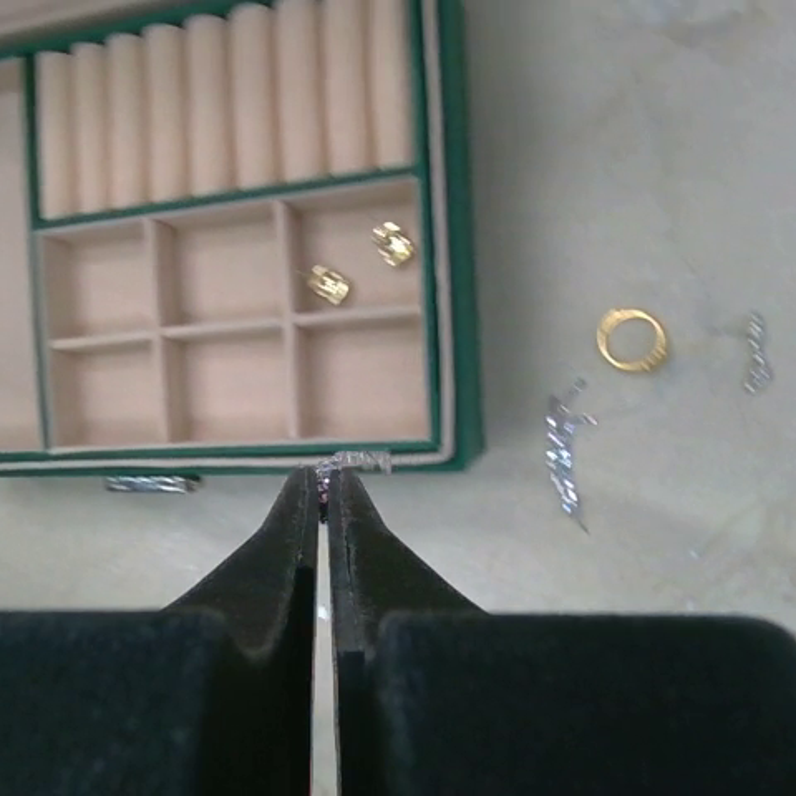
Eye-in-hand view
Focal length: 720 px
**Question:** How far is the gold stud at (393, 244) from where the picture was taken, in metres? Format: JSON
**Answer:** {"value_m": 0.239}

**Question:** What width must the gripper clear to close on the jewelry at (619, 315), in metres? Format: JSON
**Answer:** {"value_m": 0.024}

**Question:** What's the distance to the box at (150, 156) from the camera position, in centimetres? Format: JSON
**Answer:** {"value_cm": 25.5}

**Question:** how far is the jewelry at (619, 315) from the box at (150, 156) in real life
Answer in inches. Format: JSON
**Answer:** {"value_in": 7.0}

